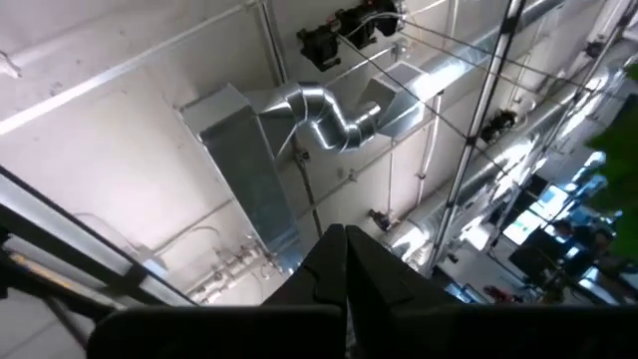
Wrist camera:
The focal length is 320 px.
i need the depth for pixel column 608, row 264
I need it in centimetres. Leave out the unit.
421
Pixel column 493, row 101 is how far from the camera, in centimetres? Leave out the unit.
437
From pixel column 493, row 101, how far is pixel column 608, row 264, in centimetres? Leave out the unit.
261
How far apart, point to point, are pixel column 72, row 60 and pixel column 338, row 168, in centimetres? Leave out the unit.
234
